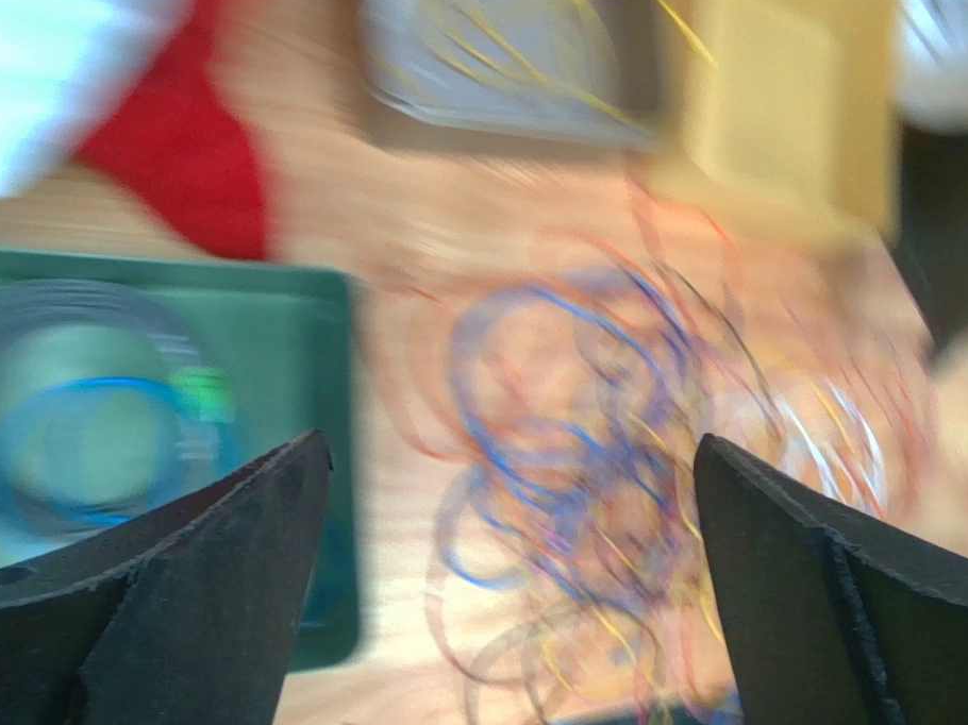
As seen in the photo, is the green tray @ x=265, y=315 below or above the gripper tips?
above
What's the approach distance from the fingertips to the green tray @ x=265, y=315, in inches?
6.7
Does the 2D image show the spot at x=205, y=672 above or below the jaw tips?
below
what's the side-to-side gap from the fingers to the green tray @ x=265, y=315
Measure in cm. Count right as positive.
-13.1
